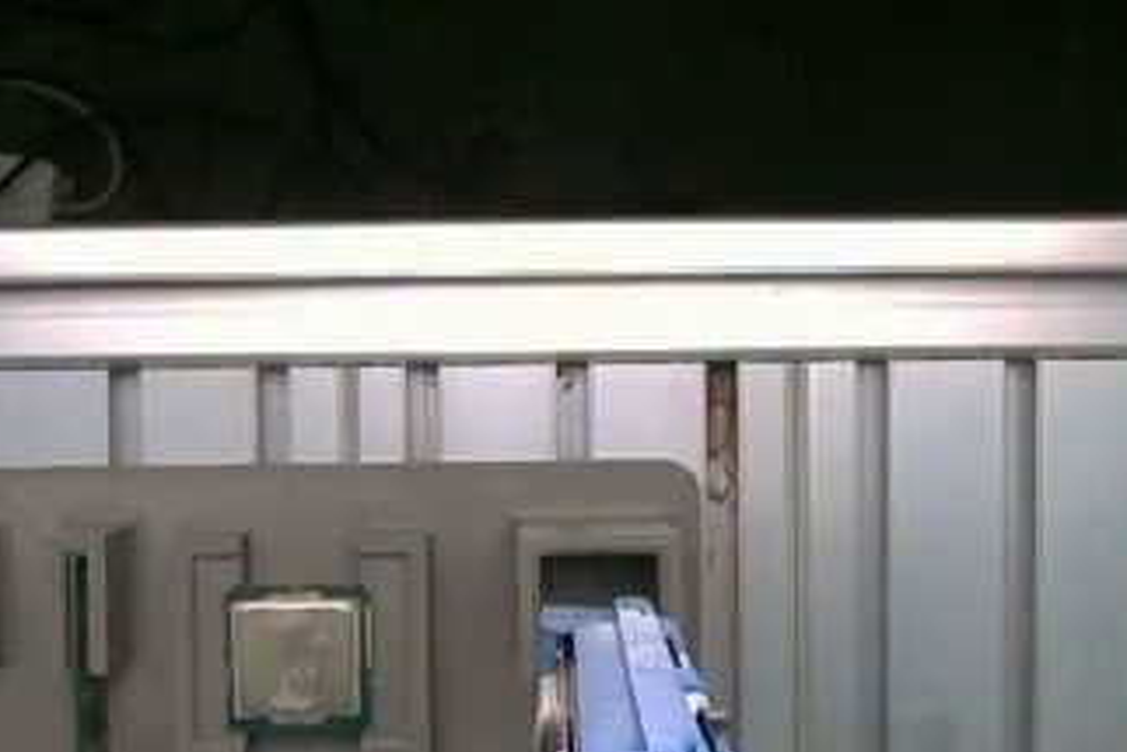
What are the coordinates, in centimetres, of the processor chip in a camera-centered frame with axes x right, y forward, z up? (-6.6, 35.0, -6.5)
